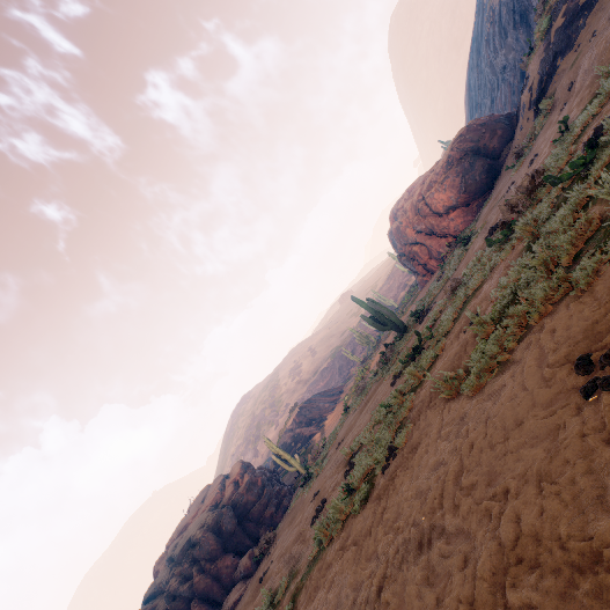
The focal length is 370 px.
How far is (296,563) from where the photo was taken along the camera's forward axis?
356 inches

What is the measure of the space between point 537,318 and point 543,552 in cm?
267

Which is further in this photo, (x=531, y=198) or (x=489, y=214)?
(x=489, y=214)

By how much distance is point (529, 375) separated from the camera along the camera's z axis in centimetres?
371

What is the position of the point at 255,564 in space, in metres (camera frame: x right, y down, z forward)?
(-2.17, 11.01, 16.28)

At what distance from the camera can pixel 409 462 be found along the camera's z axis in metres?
5.65

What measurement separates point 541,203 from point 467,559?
6754mm

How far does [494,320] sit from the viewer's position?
582cm

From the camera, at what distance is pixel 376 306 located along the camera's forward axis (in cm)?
1699

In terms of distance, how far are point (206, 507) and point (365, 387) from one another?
40.0ft

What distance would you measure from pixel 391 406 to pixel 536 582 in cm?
659

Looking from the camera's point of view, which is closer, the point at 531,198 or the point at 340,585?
the point at 340,585

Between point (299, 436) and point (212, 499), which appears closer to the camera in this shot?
point (212, 499)

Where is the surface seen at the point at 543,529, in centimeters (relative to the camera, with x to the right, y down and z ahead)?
(141, 133, 237)

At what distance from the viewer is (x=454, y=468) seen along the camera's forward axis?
4054 mm

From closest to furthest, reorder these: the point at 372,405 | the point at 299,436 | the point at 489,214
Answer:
the point at 372,405
the point at 489,214
the point at 299,436

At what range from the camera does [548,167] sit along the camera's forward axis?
8960 mm

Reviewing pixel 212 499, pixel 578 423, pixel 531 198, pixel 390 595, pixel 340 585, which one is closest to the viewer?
pixel 578 423

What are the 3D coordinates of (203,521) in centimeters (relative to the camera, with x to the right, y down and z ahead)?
(-547, 1147, 2004)

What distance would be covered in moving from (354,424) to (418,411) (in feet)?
26.0

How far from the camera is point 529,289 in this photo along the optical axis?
483cm

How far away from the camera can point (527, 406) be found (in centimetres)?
343

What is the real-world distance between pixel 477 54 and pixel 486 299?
5866 centimetres
